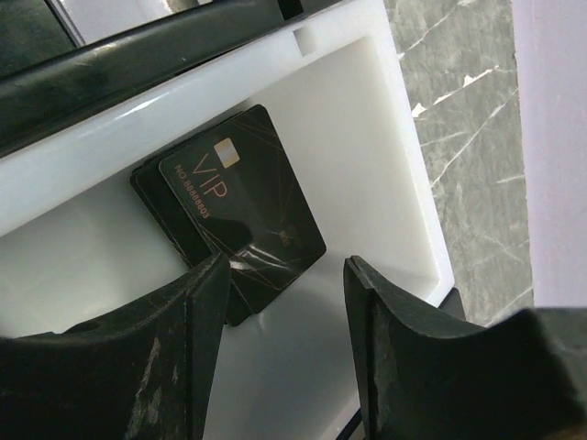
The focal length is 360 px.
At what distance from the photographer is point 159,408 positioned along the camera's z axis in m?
0.078

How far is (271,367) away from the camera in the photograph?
149mm

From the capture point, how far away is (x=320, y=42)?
96 millimetres

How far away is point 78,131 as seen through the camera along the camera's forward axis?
65 mm

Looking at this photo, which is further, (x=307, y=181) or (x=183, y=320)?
(x=307, y=181)

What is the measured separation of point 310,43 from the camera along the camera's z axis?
0.094 meters

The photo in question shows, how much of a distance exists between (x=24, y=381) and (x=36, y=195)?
0.031 metres

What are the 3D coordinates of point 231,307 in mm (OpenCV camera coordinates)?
(-33, 43, 173)

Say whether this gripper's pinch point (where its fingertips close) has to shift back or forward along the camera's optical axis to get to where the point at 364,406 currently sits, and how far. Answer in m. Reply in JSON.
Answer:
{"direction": "back", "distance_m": 0.035}

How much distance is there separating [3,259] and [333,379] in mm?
122

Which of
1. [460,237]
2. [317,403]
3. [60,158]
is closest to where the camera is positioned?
[60,158]

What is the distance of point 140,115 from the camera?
71 mm

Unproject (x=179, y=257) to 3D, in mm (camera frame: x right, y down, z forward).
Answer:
(-53, 17, 158)

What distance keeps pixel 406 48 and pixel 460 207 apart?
142 mm

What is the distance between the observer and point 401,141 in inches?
4.87

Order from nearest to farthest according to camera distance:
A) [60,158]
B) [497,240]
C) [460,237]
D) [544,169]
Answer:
[60,158], [460,237], [497,240], [544,169]

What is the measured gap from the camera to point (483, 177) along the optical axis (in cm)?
32.7

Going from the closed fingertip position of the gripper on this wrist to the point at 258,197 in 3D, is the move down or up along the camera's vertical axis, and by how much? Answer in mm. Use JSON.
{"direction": "up", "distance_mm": 26}

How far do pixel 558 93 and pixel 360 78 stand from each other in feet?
1.107

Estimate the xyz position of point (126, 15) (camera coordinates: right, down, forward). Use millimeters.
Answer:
(-64, -75, 132)

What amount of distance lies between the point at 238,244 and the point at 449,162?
0.655 feet

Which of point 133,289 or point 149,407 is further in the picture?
point 133,289

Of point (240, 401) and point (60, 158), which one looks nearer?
point (60, 158)

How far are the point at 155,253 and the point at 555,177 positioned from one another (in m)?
0.416

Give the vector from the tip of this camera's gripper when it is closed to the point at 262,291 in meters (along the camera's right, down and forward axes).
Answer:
(-0.016, 0.020, 0.031)

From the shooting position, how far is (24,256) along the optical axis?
0.124 meters

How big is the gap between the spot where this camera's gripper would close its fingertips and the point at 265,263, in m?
0.033
